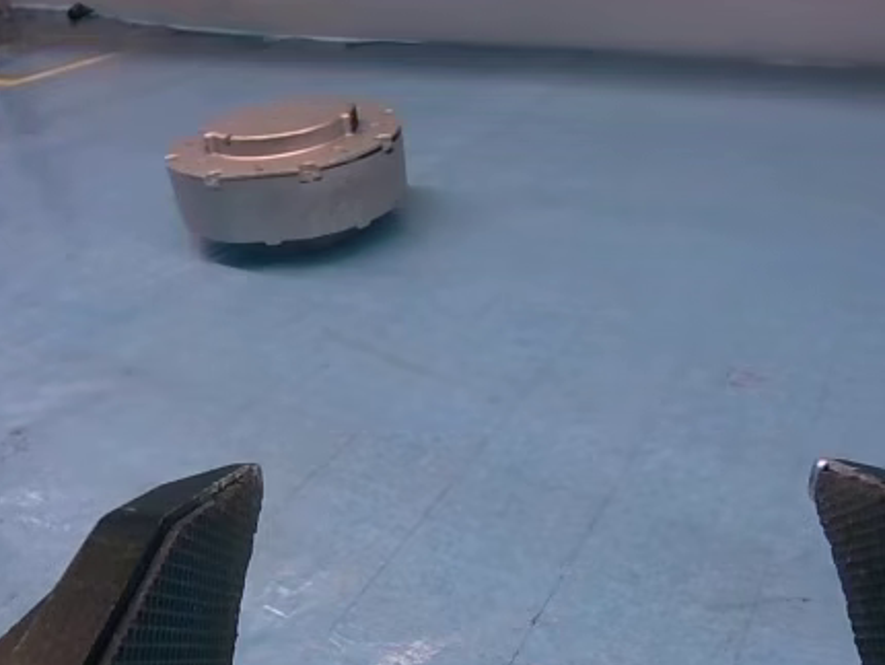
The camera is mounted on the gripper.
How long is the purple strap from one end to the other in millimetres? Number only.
no purple strap in this image
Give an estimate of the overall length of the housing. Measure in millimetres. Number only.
91
